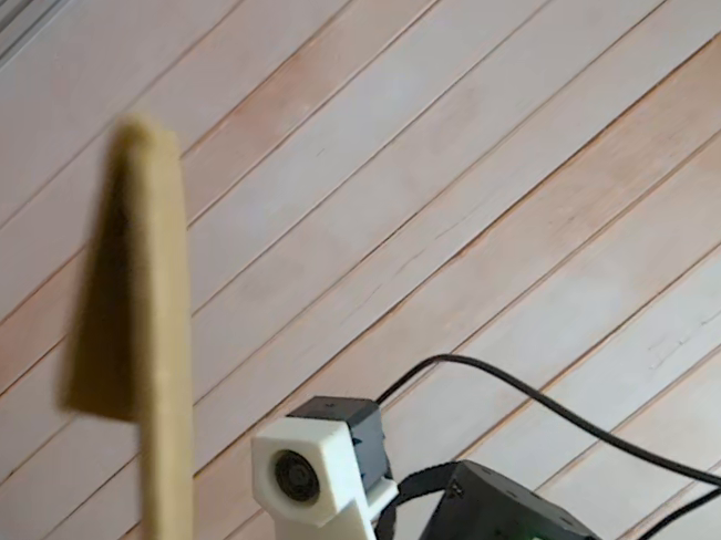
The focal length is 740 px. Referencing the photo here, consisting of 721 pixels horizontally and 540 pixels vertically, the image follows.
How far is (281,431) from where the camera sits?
0.25 metres

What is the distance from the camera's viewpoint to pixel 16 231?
0.70 metres

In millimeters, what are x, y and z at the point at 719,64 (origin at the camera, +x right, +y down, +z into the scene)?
(297, -163, 778)

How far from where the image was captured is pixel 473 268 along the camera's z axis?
748 mm

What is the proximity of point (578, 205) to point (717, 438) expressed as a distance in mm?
229

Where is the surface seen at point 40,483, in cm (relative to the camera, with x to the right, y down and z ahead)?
(-32.0, 20.0, 68.3)

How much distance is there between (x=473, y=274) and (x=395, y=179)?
0.11 metres

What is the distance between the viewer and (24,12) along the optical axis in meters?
0.69

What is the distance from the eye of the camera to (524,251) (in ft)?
2.47

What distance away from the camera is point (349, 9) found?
29.51 inches

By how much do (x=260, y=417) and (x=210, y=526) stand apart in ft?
0.37

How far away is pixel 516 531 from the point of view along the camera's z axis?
312mm

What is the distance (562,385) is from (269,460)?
0.54 meters

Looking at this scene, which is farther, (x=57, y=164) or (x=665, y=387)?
(x=665, y=387)

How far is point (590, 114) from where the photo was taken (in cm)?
76.6

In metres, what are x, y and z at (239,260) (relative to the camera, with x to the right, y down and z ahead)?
(-0.121, -0.008, 0.725)

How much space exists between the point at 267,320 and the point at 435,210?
184 millimetres

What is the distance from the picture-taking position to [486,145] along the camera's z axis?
29.74 inches

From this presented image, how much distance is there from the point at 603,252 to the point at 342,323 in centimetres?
23.9
